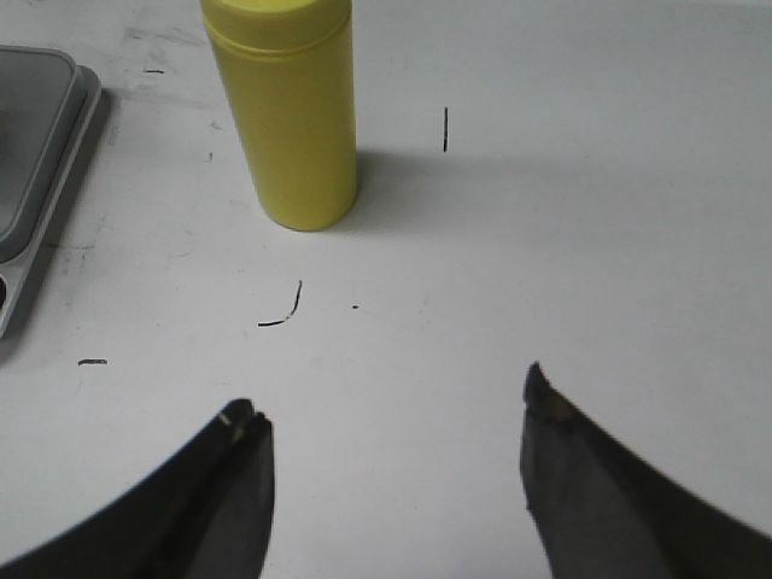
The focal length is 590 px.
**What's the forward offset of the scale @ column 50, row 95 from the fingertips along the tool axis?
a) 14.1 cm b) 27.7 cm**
b

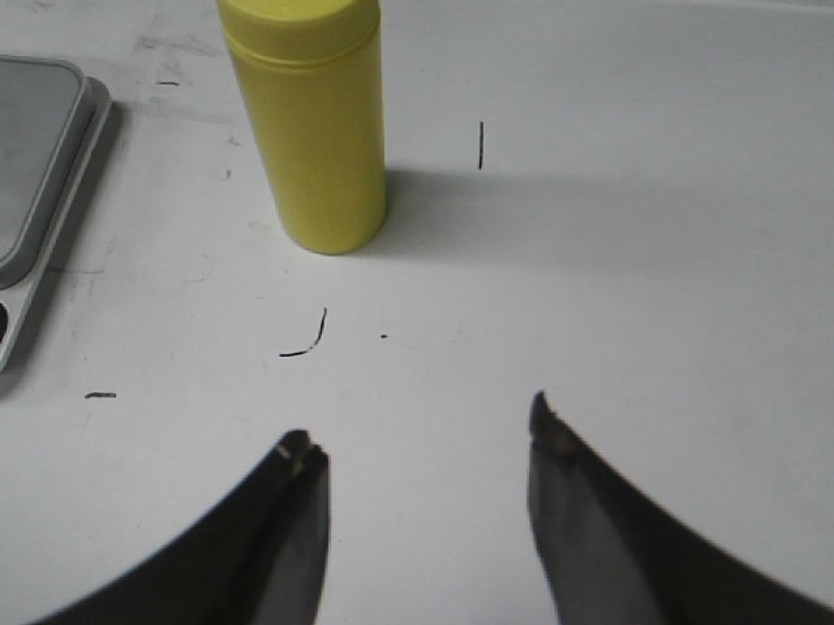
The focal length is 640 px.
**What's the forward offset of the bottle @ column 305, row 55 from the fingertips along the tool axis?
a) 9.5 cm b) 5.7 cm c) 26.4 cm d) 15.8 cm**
d

